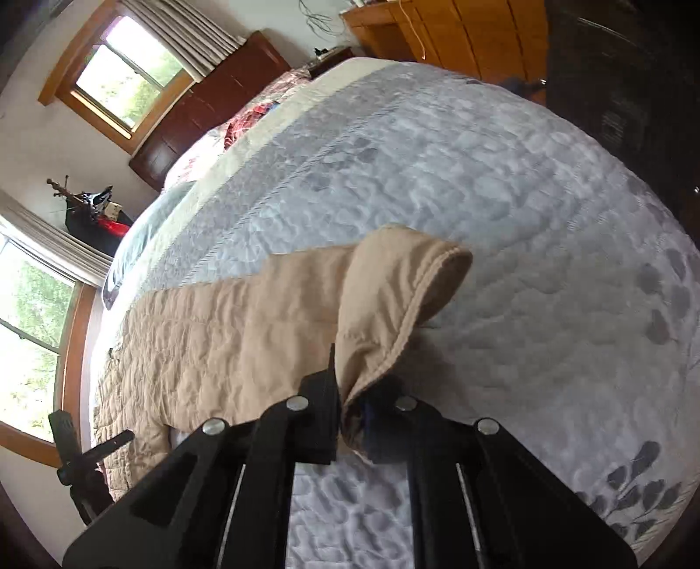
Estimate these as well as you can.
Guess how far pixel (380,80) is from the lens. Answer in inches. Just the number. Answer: 11.1
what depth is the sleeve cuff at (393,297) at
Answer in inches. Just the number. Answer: 3.5
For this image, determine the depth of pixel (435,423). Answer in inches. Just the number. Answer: 2.6
